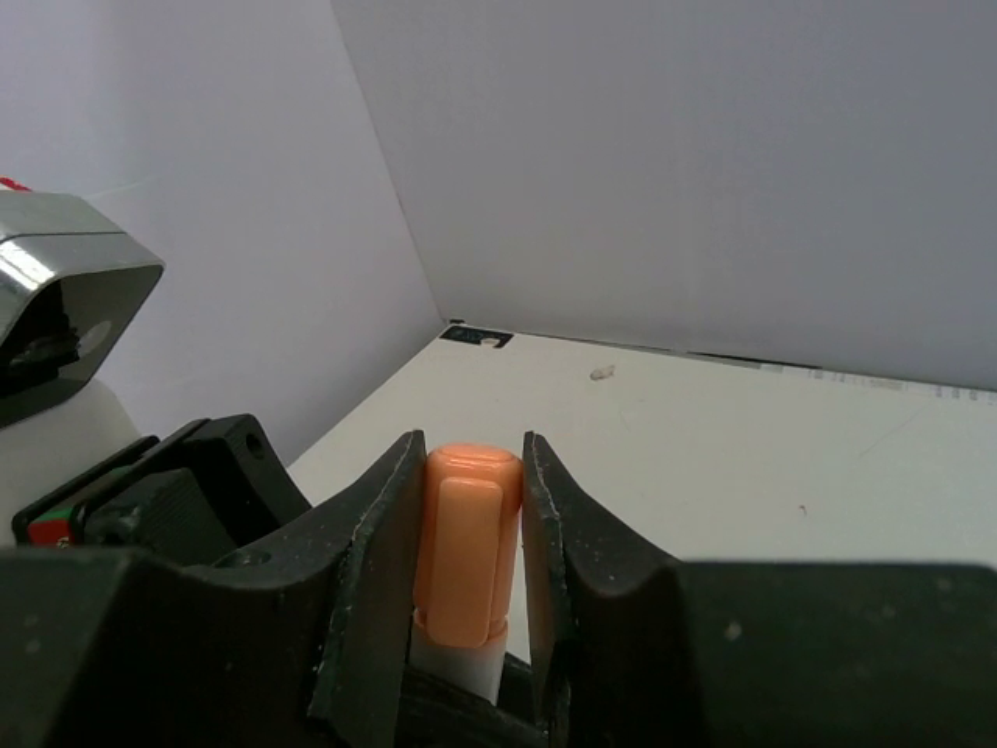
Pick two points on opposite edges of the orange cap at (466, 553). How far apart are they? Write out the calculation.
True span: about 4.4 cm
Edges: (458, 645), (477, 446)
Apparent span = sqrt((477 - 458)^2 + (645 - 446)^2) = 200 px
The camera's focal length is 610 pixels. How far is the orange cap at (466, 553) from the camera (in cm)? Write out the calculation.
Distance = focal length * true span / apparent span = 610 * 4.4 / 200 = 13.4 cm
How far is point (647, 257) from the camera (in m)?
0.66
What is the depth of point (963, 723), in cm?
2.9
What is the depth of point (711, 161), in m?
0.56
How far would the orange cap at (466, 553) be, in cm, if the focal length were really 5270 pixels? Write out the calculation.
Distance = focal length * true span / apparent span = 5270 * 4.4 / 200 = 115.9 cm
